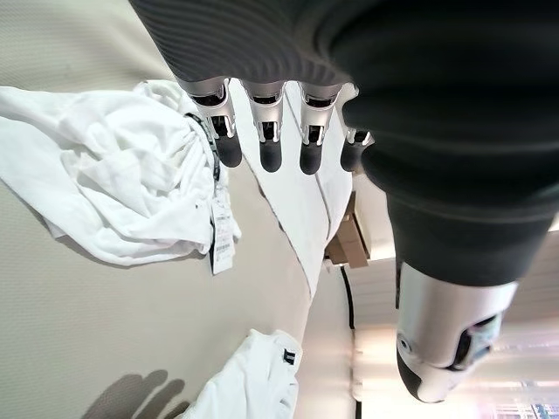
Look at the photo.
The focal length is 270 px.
[INFO] distance camera to pixel x=264, y=146: 15.4 cm
[INFO] distance camera to pixel x=425, y=366: 7.3 cm
[INFO] distance camera to pixel x=37, y=61: 24.2 cm
[INFO] distance camera to pixel x=185, y=78: 9.3 cm
[INFO] distance camera to pixel x=52, y=271: 22.5 cm
